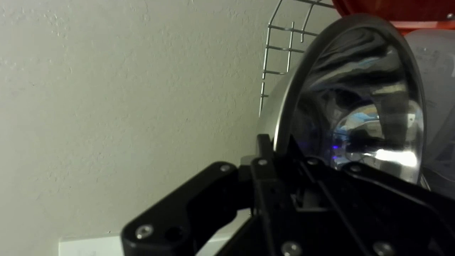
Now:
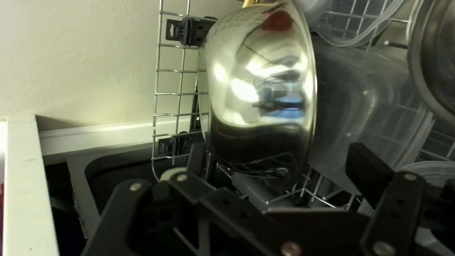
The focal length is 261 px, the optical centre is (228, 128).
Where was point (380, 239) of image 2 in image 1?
on the gripper
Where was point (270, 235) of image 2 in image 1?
on the gripper
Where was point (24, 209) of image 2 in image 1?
out of view
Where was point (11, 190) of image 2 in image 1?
out of view
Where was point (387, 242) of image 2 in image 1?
on the gripper
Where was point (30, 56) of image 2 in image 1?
[151, 177]
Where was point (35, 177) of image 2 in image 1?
out of view
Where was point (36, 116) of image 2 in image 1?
hidden
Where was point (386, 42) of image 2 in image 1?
out of view
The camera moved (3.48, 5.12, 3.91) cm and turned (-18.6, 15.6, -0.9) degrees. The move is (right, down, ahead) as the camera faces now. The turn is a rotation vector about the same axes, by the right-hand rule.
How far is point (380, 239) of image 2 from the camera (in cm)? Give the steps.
Same point in image 1: it moves with the camera, so can't triangulate
Depth ≈ 7.2 cm
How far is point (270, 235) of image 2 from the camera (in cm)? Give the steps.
Same point in image 1: it moves with the camera, so can't triangulate
Depth ≈ 7.4 cm
